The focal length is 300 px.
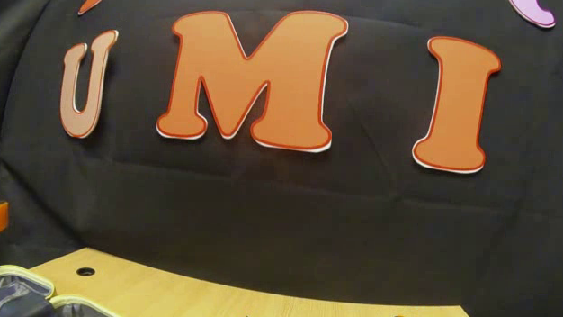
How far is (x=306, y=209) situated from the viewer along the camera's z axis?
22.07 inches

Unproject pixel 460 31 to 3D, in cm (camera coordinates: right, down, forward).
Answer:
(35.5, -31.8, 46.7)

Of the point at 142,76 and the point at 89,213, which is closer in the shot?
the point at 142,76

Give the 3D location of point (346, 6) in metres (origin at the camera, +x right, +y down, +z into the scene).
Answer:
(0.117, -0.353, 0.502)

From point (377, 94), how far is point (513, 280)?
62.6cm

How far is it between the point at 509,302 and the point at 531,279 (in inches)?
3.76

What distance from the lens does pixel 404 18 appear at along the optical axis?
0.485 m

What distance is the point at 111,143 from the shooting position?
0.610 metres

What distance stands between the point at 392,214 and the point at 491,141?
276mm

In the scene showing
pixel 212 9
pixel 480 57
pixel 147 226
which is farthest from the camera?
pixel 147 226

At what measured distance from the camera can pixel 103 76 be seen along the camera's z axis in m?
0.592

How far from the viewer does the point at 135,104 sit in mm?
592

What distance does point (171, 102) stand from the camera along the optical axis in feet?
1.888

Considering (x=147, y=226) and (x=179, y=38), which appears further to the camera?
(x=147, y=226)

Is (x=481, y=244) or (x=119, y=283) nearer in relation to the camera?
(x=481, y=244)

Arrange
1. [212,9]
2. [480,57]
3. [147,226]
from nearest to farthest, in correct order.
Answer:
[480,57] → [212,9] → [147,226]

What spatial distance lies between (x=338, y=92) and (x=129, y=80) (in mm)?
472

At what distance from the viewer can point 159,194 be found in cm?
61.0

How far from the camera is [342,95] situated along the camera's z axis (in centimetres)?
51.9

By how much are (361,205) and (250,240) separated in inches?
9.83

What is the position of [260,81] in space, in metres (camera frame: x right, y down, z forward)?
(-0.043, -0.167, 0.537)

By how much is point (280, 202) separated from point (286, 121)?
0.179 meters

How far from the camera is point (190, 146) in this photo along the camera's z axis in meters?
0.580
